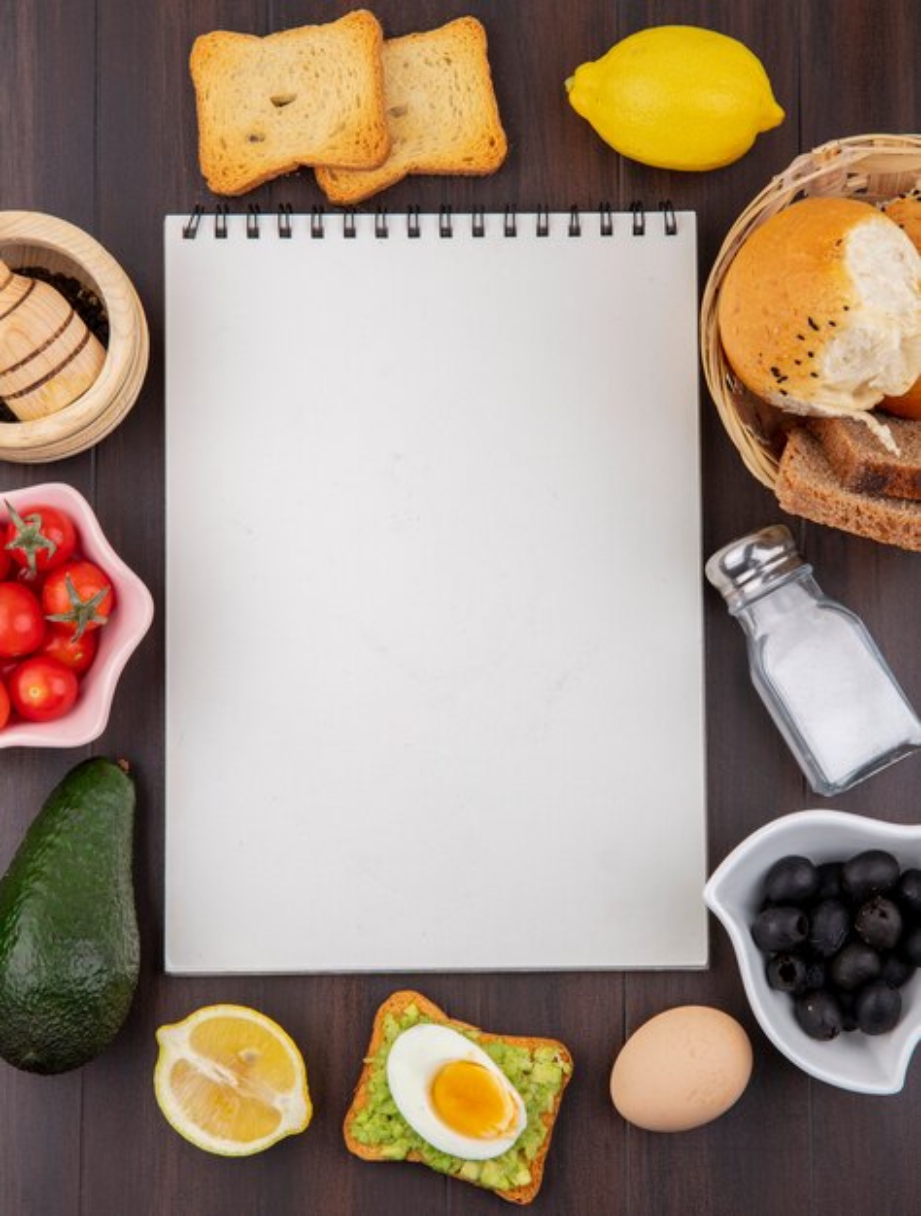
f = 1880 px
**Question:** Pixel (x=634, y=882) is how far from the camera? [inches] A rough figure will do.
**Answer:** 30 inches

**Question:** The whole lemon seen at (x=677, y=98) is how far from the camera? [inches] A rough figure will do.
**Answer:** 28 inches

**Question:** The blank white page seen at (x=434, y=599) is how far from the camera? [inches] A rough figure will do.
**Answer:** 30 inches

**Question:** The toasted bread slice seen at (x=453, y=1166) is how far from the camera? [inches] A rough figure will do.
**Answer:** 29 inches

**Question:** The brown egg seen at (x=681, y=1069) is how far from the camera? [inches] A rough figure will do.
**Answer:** 28 inches

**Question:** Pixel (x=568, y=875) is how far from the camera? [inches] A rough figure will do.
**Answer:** 30 inches

